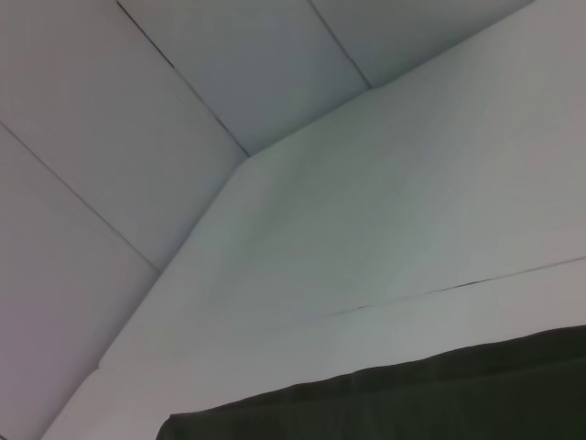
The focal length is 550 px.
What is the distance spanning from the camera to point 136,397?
29.46 inches

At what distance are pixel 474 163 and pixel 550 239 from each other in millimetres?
185

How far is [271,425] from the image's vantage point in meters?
0.500

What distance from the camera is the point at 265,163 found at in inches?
46.84

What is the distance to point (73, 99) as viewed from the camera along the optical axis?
1.066 metres

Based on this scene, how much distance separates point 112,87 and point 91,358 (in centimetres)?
53.2

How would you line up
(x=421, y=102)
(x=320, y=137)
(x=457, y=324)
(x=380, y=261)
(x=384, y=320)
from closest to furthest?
(x=457, y=324) → (x=384, y=320) → (x=380, y=261) → (x=421, y=102) → (x=320, y=137)

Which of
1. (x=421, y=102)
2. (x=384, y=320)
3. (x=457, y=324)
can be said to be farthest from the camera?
(x=421, y=102)

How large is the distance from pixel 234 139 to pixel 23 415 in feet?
2.360

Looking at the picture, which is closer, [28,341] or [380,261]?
[380,261]

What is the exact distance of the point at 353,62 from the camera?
104.7cm

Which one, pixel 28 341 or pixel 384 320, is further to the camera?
pixel 28 341

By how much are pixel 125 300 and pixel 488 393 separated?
0.823 metres

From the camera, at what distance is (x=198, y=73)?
4.000 ft

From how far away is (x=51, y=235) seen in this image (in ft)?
3.235

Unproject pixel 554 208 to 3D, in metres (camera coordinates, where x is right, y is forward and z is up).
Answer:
(0.216, 0.473, 0.012)

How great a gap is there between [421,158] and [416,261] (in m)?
0.209

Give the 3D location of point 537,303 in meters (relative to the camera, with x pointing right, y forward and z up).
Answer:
(0.173, 0.406, -0.059)

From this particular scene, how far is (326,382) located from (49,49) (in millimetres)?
876

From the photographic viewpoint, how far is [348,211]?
73.9 centimetres

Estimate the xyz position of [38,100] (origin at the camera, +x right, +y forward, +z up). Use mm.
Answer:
(-471, 1019, 222)

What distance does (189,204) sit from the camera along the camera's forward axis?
1209mm
